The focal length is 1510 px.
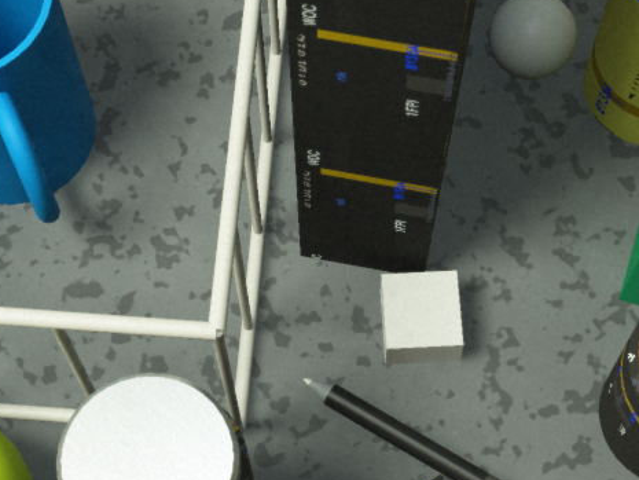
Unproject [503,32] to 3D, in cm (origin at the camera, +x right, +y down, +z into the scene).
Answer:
(8.2, -9.2, 67.9)

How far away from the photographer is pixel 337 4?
47.4 cm

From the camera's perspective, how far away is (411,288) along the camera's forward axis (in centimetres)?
64.4

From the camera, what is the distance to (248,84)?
1.833ft

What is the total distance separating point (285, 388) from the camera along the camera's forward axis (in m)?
0.649

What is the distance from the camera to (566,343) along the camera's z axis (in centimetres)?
65.6

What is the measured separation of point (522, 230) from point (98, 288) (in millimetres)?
191

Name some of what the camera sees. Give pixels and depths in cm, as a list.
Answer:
- block (421,317): 63.8 cm
- pen (410,440): 62.9 cm

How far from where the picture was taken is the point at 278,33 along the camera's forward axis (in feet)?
2.257

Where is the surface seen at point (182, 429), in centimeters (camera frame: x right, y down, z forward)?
(-4.6, 6.3, 49.9)

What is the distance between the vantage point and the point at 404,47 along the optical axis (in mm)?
490

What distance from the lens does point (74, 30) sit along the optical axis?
0.719m
